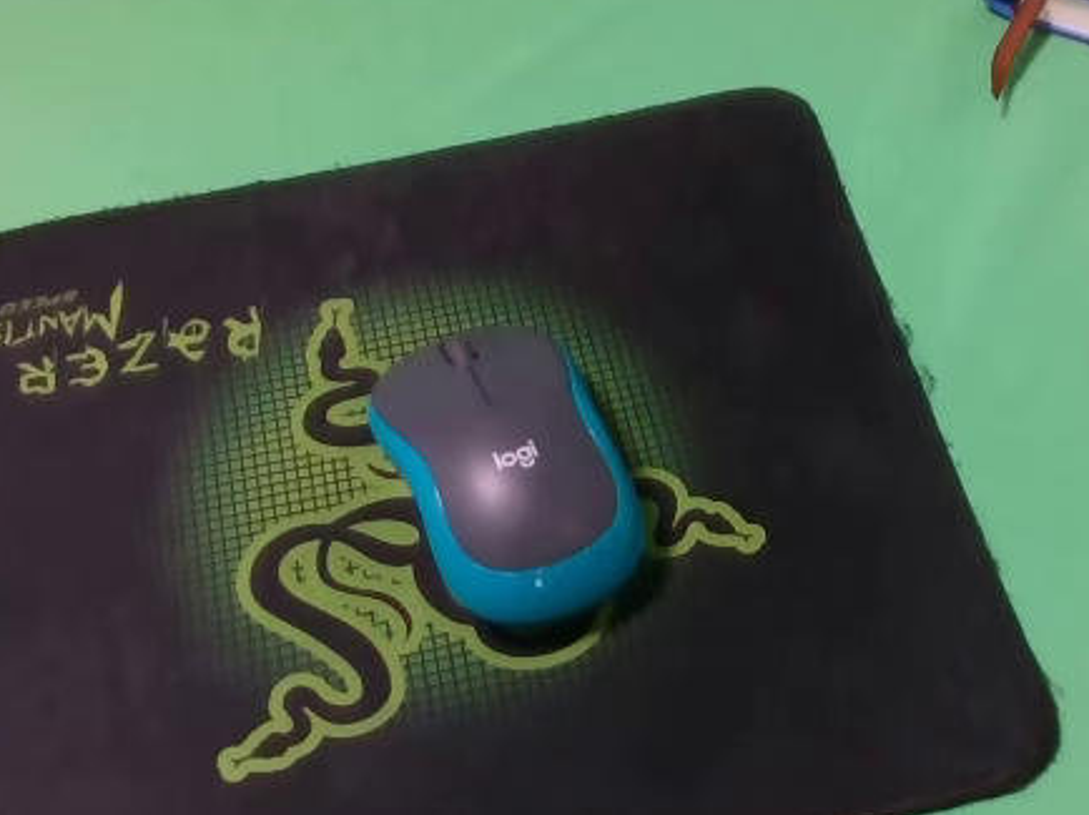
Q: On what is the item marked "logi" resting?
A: On a black Razer mat
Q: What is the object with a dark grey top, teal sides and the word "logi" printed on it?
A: It is a computer mouse.
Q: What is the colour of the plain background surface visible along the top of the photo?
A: The background surface is green.
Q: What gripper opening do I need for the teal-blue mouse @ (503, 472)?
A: It measures about 50mm.
